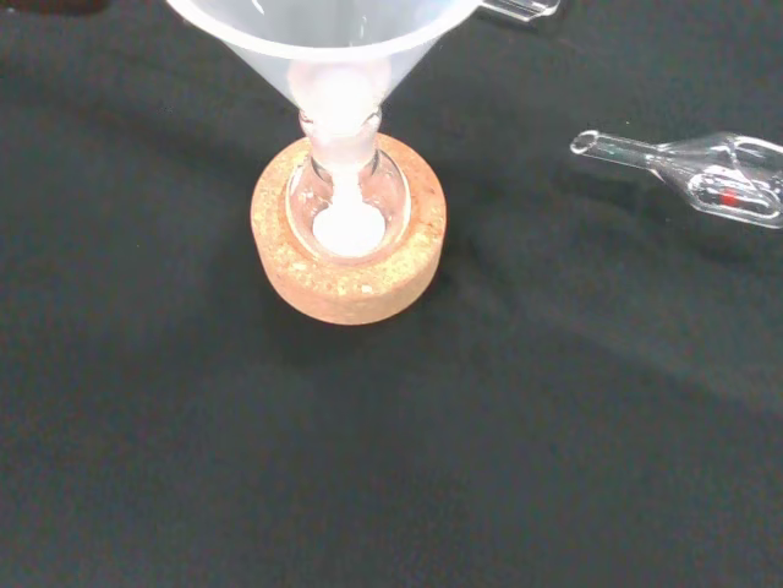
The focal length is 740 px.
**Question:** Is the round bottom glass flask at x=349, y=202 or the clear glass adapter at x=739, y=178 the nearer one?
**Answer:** The round bottom glass flask

